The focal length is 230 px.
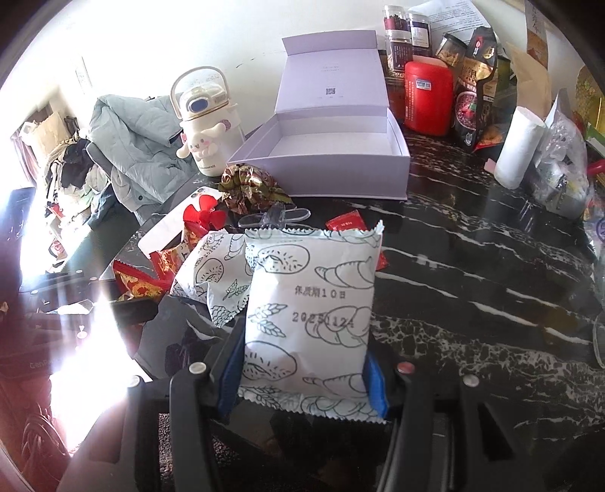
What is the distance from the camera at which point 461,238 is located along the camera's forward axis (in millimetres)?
206

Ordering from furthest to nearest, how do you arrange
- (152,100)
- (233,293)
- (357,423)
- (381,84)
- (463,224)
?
(152,100) > (381,84) > (463,224) > (233,293) > (357,423)

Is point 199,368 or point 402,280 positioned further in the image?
point 402,280

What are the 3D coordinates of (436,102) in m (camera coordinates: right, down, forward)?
(0.259, -0.303, 0.307)

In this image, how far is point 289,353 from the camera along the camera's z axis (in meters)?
0.085

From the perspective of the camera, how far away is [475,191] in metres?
0.248

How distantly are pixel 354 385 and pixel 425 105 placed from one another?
476 mm

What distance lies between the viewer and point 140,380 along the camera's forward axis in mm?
63

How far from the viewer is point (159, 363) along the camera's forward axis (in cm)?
17.9

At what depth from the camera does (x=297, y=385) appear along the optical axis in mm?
84

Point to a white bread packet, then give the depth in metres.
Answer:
(307,302), 0.092 metres

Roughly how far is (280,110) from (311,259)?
422mm

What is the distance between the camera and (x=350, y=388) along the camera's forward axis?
3.21 inches

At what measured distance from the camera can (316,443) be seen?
0.405 feet

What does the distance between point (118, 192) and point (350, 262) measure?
0.915 metres

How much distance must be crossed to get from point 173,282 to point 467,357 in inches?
10.64

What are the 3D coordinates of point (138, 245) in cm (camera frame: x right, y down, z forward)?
(-24.3, -2.5, 28.7)

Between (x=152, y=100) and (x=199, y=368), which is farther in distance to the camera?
(x=152, y=100)
